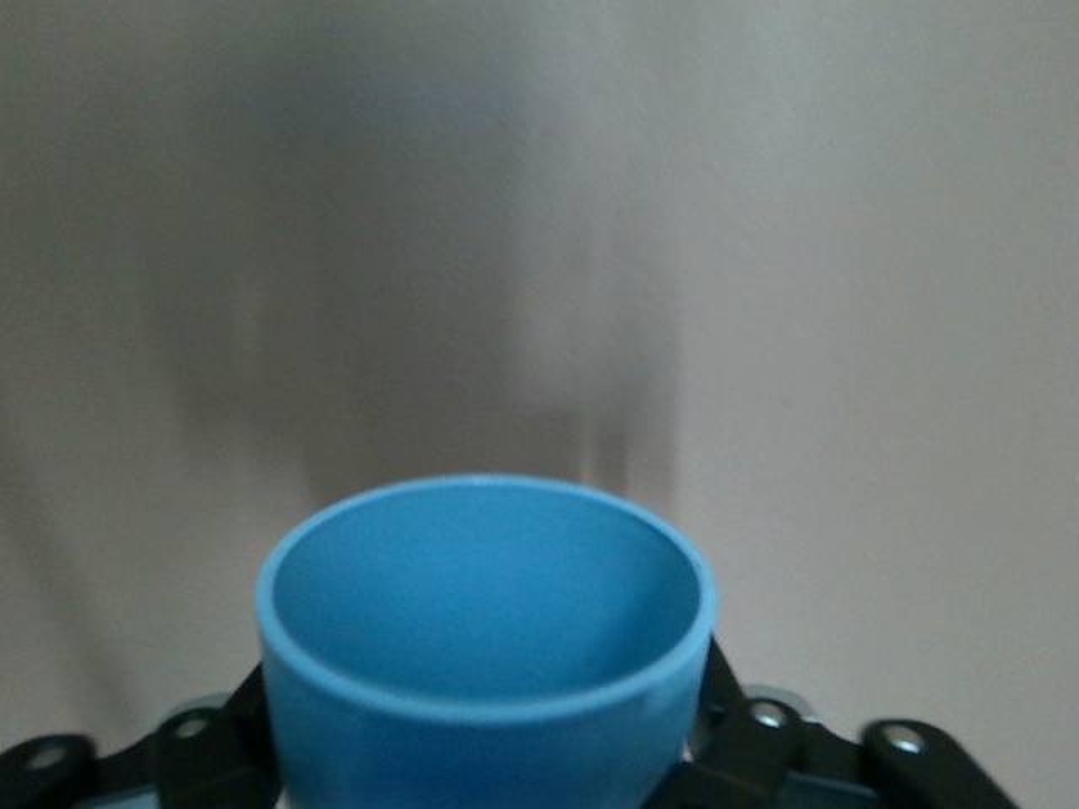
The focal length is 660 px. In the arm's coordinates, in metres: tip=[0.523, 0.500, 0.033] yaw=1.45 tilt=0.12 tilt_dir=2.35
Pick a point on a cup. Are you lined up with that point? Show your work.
Cup: at (486, 642)
Spot straight below the gripper: (500, 644)
Error right in the image ≈ -0.004 m
Error up in the image ≈ 0.006 m
Image right, in the arm's axes = (cos(yaw), sin(yaw)) = (cos(1.45), sin(1.45)) = (0.121, 0.993)
Image up, in the arm's axes = (-sin(yaw), cos(yaw)) = (-0.993, 0.121)
Move = error right × image right + error up × image up = -0.004 × (0.121, 0.993) + 0.006 × (-0.993, 0.121) = (-0.006, -0.003) m
Goal = tip + move = (0.523, 0.500) + (-0.006, -0.003) = (0.517, 0.497) m
Length of the move = √((-0.006)² + (-0.003)²) = 0.007 m
Lined up (within 0.02 m)? 0.007 < 0.02, so yes
